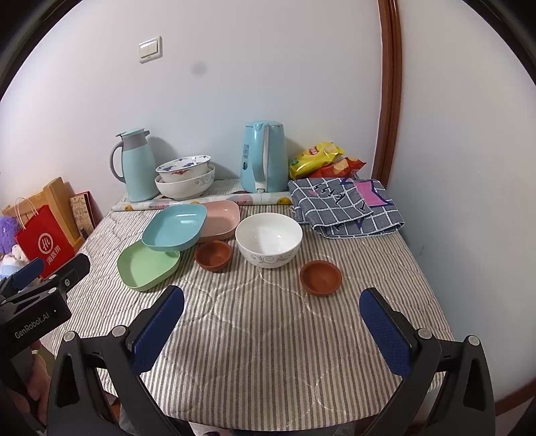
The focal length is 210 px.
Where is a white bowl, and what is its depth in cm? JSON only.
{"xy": [269, 240], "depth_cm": 41.9}
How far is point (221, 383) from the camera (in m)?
0.215
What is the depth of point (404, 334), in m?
0.064
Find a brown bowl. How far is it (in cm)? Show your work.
Pixel: (321, 277)
Edges: (298, 278), (342, 278)
Size in the image = 342 - 298 = 44 px
Real size ≈ 7.5 cm
Distance from the camera = focal length * real size / size in the image = 210 * 7.5 / 44 = 35.8 cm
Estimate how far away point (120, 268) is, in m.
0.346
